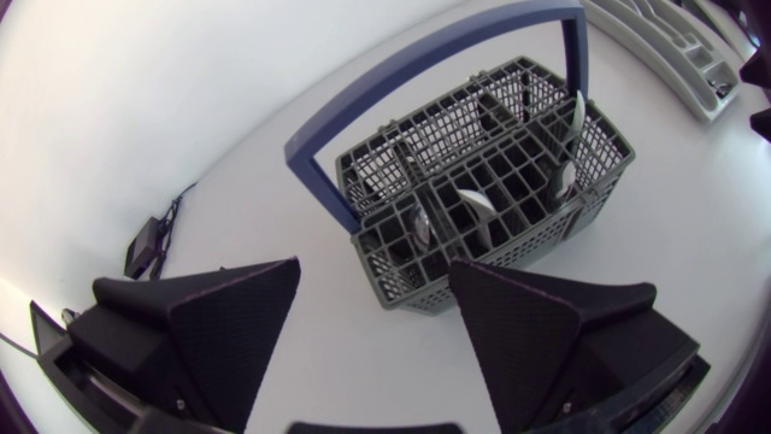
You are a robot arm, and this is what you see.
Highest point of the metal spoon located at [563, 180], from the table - 13.2 centimeters.
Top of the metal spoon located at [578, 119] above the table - 14.4 centimeters.
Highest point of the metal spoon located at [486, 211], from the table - 13.9 centimeters.
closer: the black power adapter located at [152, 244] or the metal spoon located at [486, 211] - The metal spoon.
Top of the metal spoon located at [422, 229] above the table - 12.0 centimeters.
